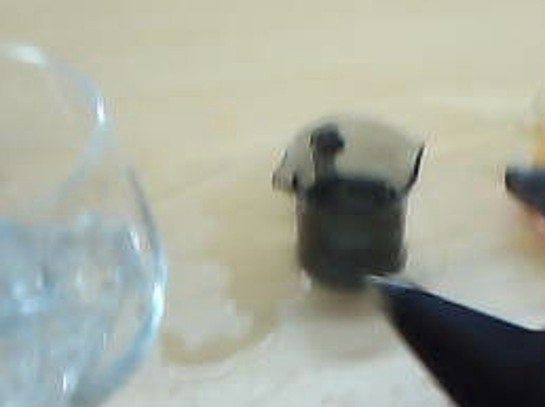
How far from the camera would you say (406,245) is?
1.497 feet

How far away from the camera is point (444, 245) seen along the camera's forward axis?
1.494 feet

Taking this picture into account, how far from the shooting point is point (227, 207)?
48.0 cm

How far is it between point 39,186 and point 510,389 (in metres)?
0.326

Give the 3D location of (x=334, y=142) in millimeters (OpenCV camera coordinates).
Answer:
(29, -28, 440)

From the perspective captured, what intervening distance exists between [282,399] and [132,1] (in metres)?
0.303

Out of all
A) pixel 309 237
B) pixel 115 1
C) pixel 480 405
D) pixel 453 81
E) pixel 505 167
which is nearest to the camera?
pixel 480 405

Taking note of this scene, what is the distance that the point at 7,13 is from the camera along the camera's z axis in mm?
599

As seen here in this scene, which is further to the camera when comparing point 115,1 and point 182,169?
point 115,1

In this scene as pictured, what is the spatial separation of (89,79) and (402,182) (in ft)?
0.710

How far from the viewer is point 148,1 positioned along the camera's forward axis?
23.72 inches

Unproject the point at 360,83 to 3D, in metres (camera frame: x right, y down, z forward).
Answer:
(0.050, -0.068, 0.541)

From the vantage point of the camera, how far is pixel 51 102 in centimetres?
54.0

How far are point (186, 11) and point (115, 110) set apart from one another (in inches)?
3.78

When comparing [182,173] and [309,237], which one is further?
[182,173]

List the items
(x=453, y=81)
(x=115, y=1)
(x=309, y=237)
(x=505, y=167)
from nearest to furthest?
(x=309, y=237) → (x=505, y=167) → (x=453, y=81) → (x=115, y=1)

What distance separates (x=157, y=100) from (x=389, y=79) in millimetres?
131

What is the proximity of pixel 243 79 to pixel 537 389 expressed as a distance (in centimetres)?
36.0

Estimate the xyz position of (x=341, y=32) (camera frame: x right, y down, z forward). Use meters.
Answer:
(0.041, -0.103, 0.575)

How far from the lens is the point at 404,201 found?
425 millimetres

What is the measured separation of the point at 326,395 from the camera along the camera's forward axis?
1.317 feet

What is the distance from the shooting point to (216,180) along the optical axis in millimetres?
494

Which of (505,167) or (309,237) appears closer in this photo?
(309,237)
